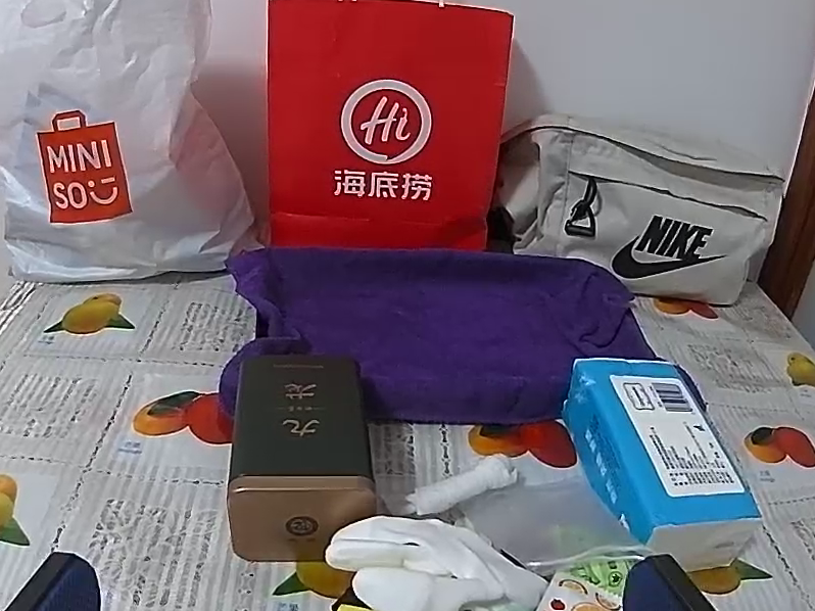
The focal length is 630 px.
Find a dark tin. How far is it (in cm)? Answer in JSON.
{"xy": [301, 452], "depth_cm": 34.5}
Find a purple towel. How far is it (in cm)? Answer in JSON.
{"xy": [434, 324], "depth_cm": 56.6}
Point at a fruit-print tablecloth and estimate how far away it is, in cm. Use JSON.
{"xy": [89, 445], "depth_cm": 41.8}
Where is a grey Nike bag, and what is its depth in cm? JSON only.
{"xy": [650, 210], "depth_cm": 60.0}
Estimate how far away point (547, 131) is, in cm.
59.5
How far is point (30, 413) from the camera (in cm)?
43.6
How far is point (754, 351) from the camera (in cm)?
58.8
